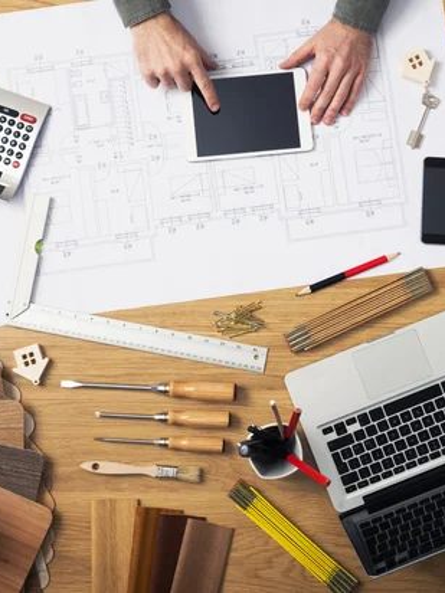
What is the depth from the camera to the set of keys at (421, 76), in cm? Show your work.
Edge pixels: (413, 50), (419, 148)
Actual size parallel to the image plane ~ 18.0 cm
Apparent size = sqrt((419 - 413)**2 + (148 - 50)**2) = 98 px
Focal length ~ 720 px
Depth = focal length * actual size / apparent size = 720 * 18.0 / 98 = 132.2 cm
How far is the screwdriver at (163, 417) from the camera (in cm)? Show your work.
Edge pixels: (97, 417), (230, 417)
Actual size parallel to the image plane ~ 23.3 cm
Apparent size = 230 - 97 = 133 px
Depth = focal length * actual size / apparent size = 720 * 23.3 / 133 = 126.1 cm
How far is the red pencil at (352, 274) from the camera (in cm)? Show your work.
Edge pixels: (296, 294), (400, 253)
Actual size parallel to the image plane ~ 20.1 cm
Apparent size = sqrt((400 - 296)**2 + (294 - 253)**2) = 112 px
Depth = focal length * actual size / apparent size = 720 * 20.1 / 112 = 129.2 cm
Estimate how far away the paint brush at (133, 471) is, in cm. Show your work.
Edge pixels: (79, 465), (202, 475)
Actual size parallel to the image plane ~ 21.6 cm
Apparent size = sqrt((202 - 79)**2 + (475 - 465)**2) = 123 px
Depth = focal length * actual size / apparent size = 720 * 21.6 / 123 = 126.4 cm
